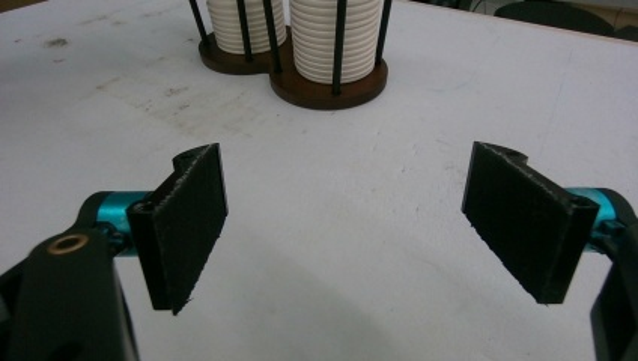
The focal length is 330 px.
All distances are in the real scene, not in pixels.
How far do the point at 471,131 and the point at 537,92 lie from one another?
92 millimetres

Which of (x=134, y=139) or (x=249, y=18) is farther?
(x=249, y=18)

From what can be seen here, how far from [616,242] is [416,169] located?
0.143 m

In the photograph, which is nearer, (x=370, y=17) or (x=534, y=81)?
(x=370, y=17)

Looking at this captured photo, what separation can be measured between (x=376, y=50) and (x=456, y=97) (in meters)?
0.079

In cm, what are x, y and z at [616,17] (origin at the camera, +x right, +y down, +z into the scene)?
(153.6, -84.5, 167.7)

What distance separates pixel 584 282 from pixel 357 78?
201mm

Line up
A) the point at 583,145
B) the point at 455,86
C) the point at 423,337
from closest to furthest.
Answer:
1. the point at 423,337
2. the point at 583,145
3. the point at 455,86

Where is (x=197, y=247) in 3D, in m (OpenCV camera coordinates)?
(-0.033, 0.018, 0.091)

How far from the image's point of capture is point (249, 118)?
261mm

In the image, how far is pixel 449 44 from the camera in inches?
13.73

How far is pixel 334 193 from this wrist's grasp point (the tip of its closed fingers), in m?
0.089

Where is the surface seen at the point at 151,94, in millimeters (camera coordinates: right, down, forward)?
(-149, -78, 292)

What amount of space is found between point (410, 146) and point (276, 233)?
114 millimetres

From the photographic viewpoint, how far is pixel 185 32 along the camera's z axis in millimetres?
390

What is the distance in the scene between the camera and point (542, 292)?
7.7 centimetres

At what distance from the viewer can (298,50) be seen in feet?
0.873

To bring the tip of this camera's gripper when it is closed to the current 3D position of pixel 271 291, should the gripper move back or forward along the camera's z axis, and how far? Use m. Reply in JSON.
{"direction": "forward", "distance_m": 0.047}

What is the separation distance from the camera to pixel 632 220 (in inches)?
3.01

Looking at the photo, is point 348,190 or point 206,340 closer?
point 206,340

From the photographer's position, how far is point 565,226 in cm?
7.1

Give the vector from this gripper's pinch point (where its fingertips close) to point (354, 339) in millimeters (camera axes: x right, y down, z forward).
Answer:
(7, 61, 30)

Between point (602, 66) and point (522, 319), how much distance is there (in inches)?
11.52

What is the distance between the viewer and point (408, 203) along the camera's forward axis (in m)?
0.194

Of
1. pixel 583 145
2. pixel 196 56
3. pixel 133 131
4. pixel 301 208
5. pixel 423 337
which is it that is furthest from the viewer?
pixel 196 56

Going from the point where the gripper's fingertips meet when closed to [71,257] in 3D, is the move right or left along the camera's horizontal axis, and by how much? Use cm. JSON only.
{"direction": "left", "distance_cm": 5.7}

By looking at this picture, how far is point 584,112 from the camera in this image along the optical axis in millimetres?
253
